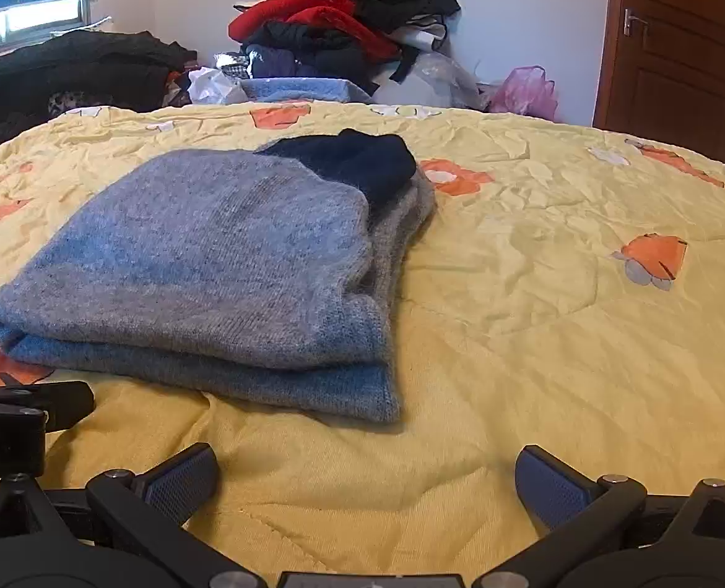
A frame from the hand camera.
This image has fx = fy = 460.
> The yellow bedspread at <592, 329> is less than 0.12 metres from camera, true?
No.
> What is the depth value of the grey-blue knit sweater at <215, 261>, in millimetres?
203
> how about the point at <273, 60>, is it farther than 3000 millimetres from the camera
No.
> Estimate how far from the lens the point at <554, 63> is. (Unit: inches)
77.3
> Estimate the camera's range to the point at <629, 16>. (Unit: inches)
65.4
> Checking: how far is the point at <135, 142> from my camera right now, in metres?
0.512
